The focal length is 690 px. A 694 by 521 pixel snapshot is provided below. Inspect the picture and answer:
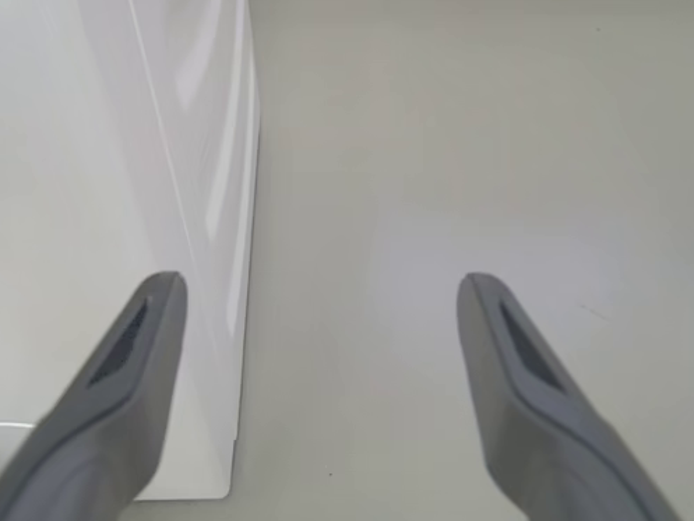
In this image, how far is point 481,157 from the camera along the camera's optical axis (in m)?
0.665

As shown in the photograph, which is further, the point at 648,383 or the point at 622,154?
the point at 622,154

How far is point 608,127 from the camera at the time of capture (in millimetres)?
697

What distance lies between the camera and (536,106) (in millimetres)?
719

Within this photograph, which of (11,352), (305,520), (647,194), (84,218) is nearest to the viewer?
(84,218)

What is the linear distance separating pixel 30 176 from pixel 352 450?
0.321m

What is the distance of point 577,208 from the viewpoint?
624mm

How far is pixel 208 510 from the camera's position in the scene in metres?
0.450

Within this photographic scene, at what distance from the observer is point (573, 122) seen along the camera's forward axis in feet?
2.298

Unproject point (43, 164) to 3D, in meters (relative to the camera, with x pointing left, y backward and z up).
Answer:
(0.097, -0.212, 0.031)

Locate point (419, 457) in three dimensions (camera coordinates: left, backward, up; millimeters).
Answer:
(-47, -474, -129)

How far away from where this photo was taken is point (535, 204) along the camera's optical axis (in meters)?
0.626

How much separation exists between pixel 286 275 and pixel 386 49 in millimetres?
350

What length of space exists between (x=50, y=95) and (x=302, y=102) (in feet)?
1.777

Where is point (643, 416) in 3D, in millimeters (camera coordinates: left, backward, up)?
(-201, -495, -105)

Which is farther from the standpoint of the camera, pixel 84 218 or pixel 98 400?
pixel 84 218

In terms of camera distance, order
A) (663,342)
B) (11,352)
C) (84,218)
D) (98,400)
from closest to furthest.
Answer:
(98,400), (84,218), (11,352), (663,342)

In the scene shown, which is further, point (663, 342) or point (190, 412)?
point (663, 342)

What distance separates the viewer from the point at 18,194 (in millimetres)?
221

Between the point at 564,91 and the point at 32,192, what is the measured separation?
2.086ft

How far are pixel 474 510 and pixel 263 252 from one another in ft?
0.840

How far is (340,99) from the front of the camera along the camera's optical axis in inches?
28.39
